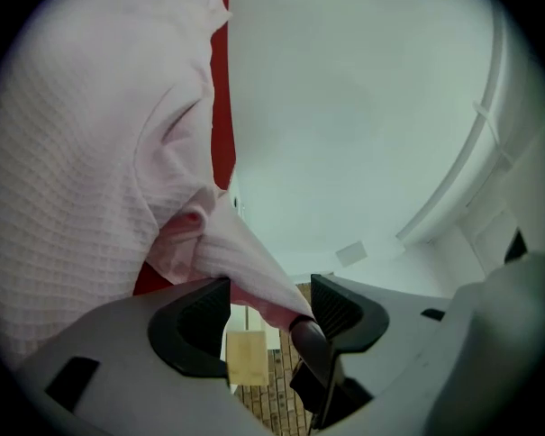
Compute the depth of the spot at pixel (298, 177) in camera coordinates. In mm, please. 515 mm
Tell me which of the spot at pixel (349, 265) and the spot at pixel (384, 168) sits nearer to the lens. the spot at pixel (384, 168)
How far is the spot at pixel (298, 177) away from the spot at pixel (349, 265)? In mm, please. 888 mm
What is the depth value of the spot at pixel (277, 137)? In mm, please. 391 mm
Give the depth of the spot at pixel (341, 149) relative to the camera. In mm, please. 435 mm
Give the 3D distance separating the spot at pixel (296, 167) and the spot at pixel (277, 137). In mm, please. 136 mm
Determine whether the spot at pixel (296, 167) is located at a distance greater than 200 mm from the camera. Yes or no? yes
